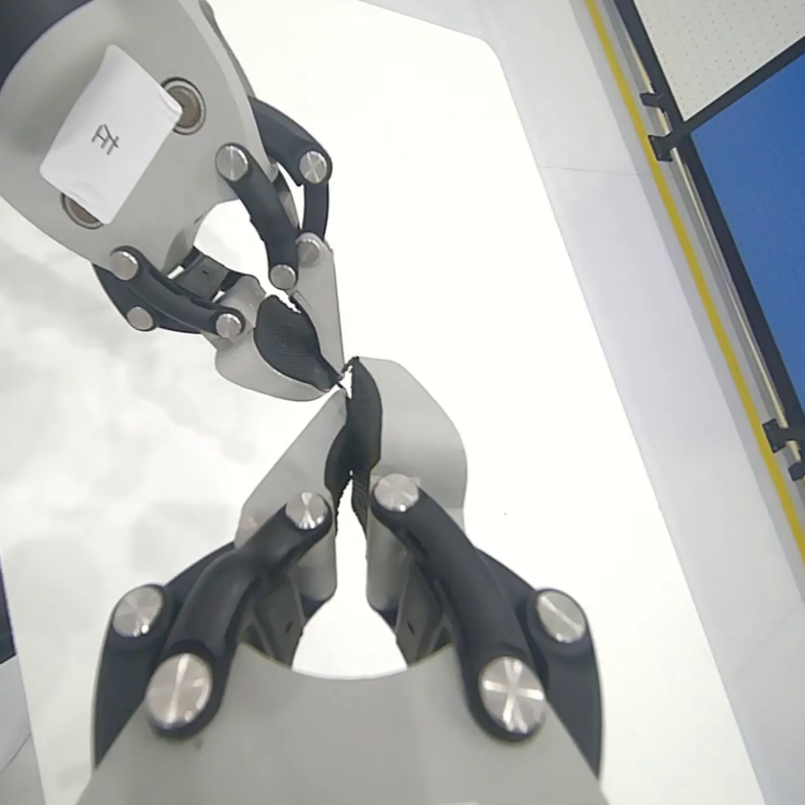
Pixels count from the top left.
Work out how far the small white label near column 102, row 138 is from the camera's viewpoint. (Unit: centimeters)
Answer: 11.3
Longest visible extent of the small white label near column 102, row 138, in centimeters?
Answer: 4.1
